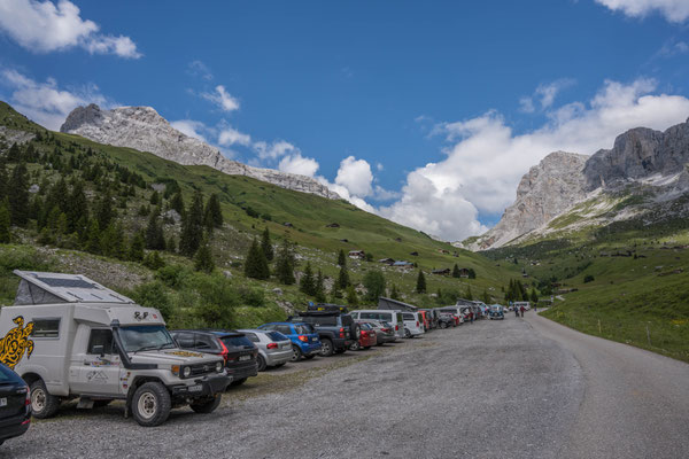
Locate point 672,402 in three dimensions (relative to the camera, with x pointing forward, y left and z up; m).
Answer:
(9.38, -7.87, -4.15)

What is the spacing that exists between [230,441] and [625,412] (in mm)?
8313

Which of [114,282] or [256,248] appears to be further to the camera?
[256,248]

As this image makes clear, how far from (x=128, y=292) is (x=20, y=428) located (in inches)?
853

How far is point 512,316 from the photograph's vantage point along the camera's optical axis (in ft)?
239

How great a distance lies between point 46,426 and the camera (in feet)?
28.0

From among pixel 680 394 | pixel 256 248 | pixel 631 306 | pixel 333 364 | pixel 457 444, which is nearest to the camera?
pixel 457 444

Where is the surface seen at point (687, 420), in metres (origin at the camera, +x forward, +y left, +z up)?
(7.90, -6.93, -3.86)

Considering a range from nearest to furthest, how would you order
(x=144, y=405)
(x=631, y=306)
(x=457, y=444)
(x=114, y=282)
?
(x=457, y=444), (x=144, y=405), (x=114, y=282), (x=631, y=306)

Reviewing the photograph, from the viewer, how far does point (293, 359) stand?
1839 cm

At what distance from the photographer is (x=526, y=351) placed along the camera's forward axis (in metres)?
20.1

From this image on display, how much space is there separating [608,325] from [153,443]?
132 ft

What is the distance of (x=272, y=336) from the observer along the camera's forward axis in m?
16.7

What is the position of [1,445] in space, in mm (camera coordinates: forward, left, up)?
(7121, 6247, -3945)

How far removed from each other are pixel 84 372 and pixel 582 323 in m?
43.8

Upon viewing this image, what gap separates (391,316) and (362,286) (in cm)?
4608

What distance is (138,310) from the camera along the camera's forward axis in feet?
32.7

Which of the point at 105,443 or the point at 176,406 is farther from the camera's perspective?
the point at 176,406

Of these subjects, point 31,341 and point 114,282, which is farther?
point 114,282

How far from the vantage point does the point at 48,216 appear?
58.3 meters

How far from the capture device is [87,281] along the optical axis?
11531 millimetres

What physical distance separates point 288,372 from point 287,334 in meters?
3.12

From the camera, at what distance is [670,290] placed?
150ft
